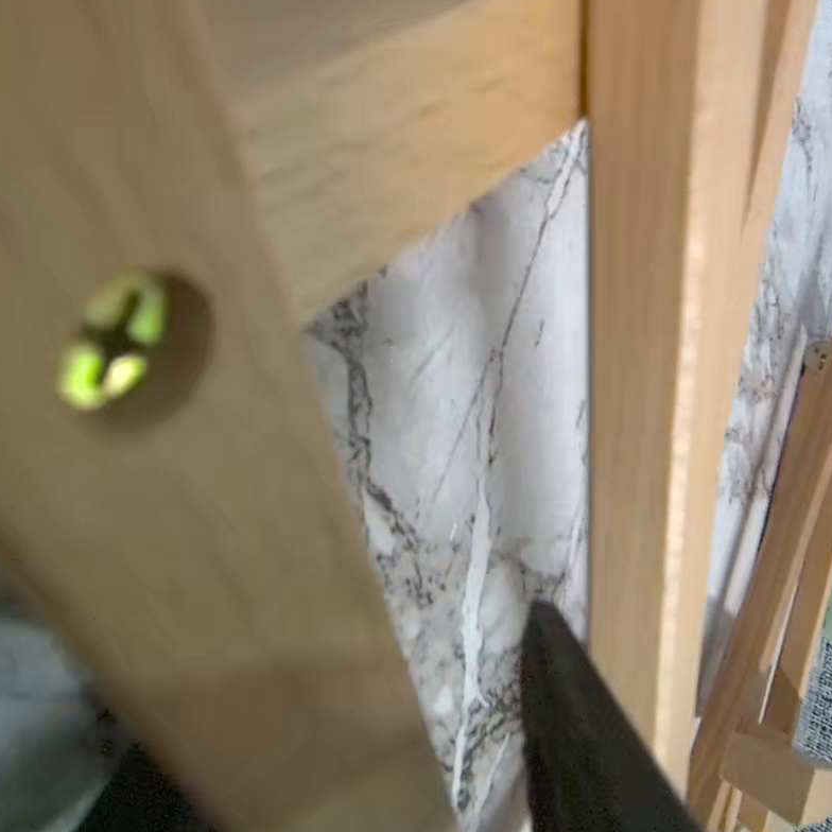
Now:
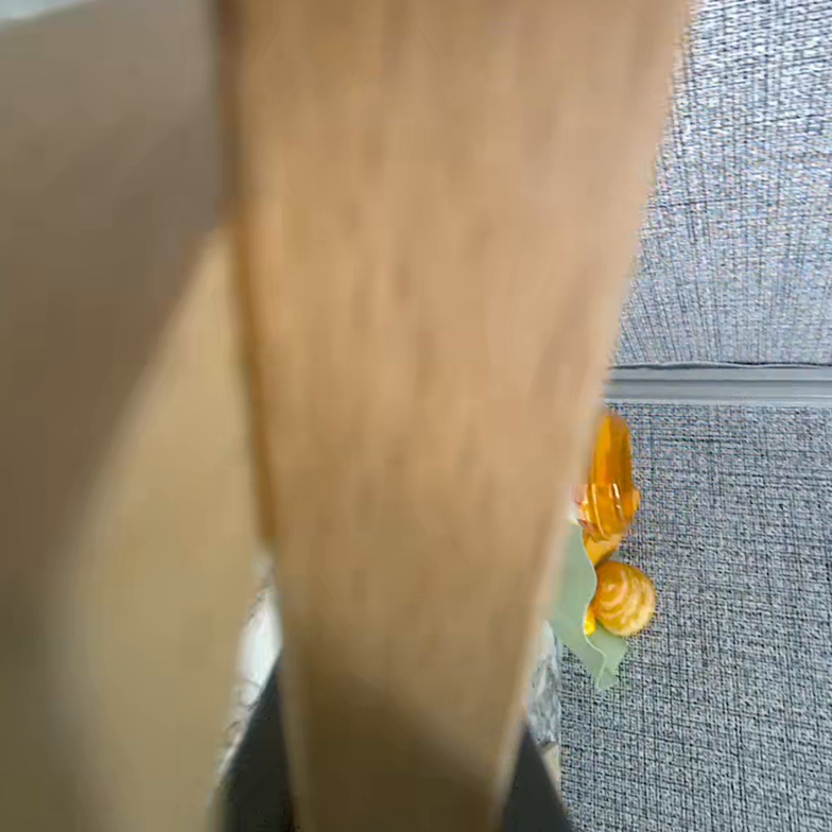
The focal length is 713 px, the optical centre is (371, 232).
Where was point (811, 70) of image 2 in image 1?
out of view
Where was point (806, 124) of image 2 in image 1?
out of view
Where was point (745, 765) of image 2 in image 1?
out of view
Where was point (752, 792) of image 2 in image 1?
out of view
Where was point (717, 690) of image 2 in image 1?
out of view
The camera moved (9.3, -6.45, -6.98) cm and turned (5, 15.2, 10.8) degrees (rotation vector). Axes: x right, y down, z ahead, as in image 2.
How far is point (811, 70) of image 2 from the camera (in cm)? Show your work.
Same point in image 1: out of view, so can't triangulate
Depth ≈ 42.2 cm
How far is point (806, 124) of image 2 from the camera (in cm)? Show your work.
Same point in image 1: out of view, so can't triangulate
Depth ≈ 46.6 cm
